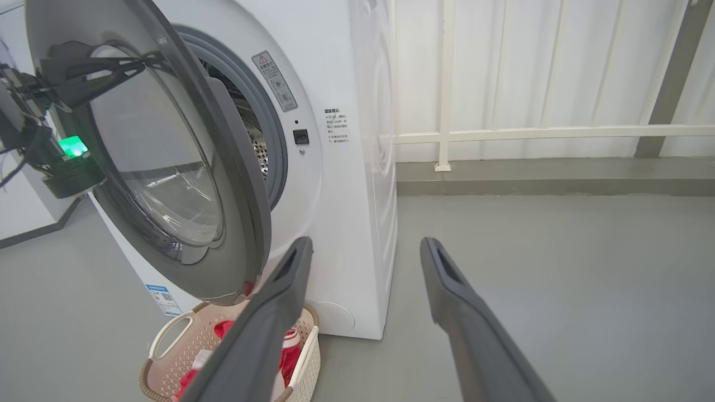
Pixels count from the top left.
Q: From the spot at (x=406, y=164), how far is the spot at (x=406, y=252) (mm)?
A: About 649 millimetres apart.
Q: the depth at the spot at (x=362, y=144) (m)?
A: It's 0.397 metres away.
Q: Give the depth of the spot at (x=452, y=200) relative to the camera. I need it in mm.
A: 1205 millimetres from the camera.
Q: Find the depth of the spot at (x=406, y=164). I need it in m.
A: About 1.418 metres from the camera.
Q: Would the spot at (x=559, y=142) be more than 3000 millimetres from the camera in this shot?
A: No.
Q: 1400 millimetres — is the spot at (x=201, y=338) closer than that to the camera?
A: Yes.
